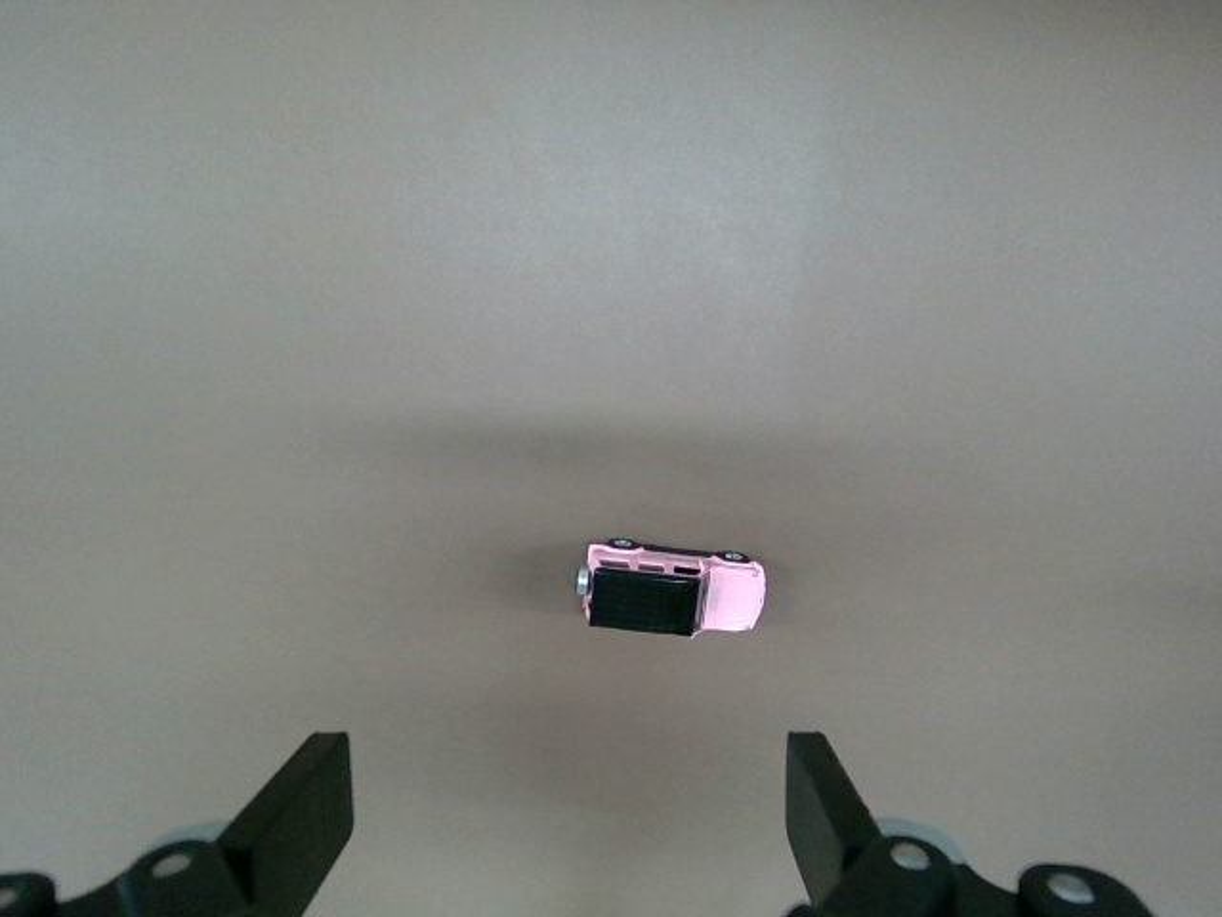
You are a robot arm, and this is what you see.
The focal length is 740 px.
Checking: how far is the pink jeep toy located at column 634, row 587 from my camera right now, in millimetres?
It's about 486 mm away.
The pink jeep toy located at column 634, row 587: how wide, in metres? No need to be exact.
0.06 m, roughly.
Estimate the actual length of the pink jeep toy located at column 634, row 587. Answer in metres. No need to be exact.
It comes to about 0.13 m.
